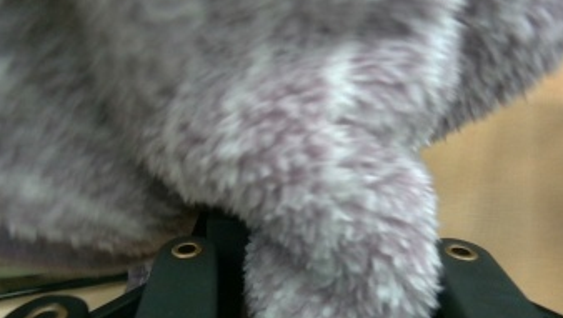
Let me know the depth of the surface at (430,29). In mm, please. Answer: ~65 millimetres
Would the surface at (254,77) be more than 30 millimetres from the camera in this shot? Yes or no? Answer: yes
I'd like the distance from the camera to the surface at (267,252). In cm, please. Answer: ~6.7 centimetres
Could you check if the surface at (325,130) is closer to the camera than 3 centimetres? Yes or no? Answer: no
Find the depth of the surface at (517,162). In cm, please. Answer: ~22.8 centimetres
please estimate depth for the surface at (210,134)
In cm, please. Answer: ~6.5 centimetres
